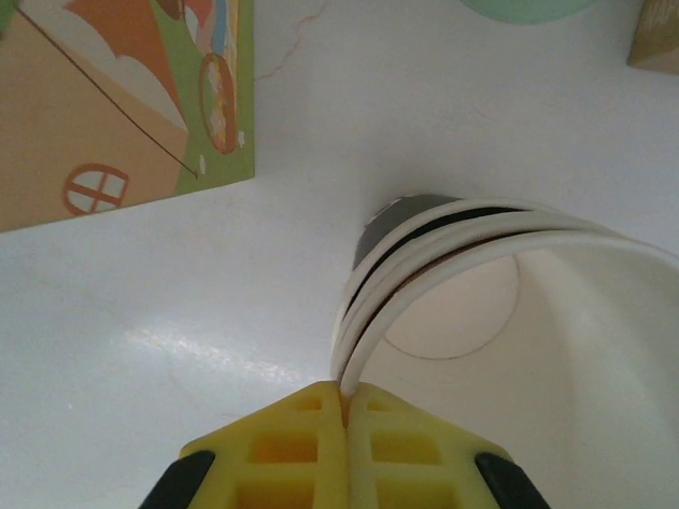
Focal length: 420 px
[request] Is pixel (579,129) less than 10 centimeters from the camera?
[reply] no
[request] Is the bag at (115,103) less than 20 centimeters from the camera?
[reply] yes
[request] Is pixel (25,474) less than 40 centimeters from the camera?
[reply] yes
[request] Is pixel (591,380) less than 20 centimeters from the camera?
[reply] yes
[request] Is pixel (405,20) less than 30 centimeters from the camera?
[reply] yes
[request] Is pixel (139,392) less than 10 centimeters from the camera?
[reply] no
